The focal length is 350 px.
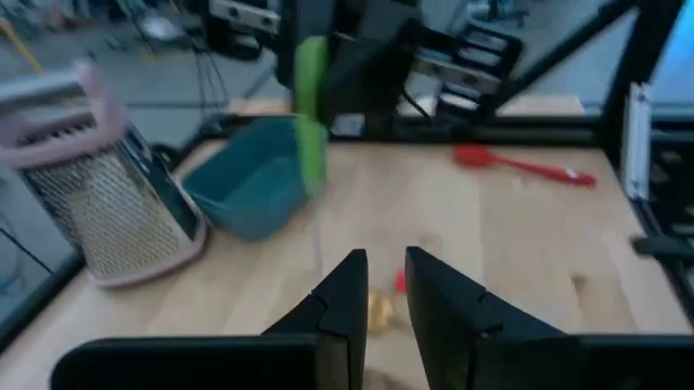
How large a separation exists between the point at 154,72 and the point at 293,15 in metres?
4.370

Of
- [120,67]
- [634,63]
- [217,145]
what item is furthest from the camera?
[120,67]

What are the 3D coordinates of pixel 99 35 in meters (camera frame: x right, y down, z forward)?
(-3.438, -2.244, 4.755)

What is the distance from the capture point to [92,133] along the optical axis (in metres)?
0.352

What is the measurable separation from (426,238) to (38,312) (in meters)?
0.508

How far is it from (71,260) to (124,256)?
0.128m

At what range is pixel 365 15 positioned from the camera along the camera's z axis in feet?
0.632

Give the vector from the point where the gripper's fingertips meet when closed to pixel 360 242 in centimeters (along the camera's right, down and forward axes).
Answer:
(0.4, 3.9, 36.3)

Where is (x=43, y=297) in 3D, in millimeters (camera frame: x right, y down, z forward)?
(-397, 128, 451)

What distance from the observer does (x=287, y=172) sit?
0.606 meters

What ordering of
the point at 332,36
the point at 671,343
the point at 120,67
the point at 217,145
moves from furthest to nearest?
the point at 120,67, the point at 217,145, the point at 332,36, the point at 671,343

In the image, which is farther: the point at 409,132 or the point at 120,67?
the point at 120,67

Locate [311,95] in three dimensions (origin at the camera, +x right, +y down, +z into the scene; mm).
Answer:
(-16, -43, 146)

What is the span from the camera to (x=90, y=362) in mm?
36

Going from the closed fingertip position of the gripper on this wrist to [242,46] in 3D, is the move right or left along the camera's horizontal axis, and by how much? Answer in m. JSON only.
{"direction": "left", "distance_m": 0.079}

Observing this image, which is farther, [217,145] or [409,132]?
[217,145]

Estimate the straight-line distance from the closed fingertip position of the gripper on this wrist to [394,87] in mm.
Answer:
115

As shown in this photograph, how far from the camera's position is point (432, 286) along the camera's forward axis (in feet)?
0.256

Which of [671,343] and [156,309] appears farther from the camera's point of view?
[156,309]

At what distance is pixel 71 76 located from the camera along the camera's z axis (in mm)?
346

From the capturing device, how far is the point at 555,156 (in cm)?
55.4

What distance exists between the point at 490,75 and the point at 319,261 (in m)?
0.325

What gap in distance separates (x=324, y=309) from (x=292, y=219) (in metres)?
0.463

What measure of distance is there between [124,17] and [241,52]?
599.2 cm

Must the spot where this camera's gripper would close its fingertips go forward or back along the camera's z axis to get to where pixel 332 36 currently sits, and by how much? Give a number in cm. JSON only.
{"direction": "forward", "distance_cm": 6.7}

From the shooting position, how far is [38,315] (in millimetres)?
444

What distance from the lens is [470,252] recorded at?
1.427 feet
